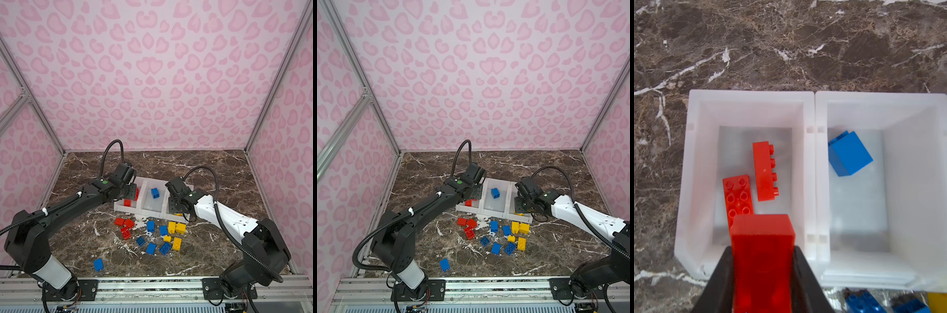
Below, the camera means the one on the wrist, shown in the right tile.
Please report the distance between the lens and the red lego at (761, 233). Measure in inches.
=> 3.1
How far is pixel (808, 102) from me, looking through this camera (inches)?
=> 6.7
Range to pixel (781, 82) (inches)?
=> 10.0
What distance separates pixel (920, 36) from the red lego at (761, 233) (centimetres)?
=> 35.1
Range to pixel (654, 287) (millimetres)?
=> 195
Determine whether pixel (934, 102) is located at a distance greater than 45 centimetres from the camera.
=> No
